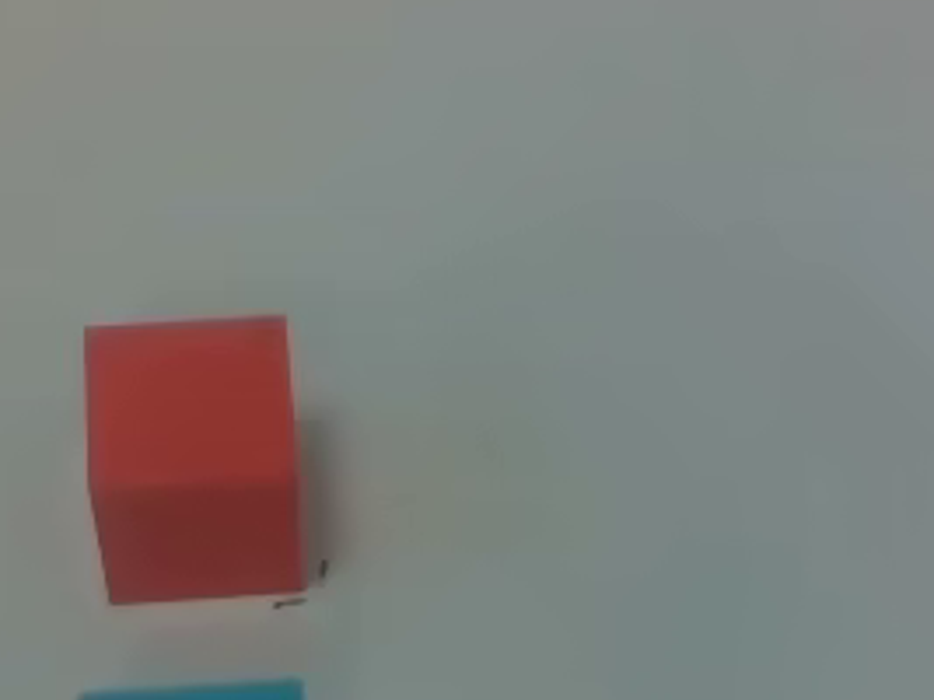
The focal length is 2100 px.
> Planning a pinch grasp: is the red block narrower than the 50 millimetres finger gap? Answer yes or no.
yes
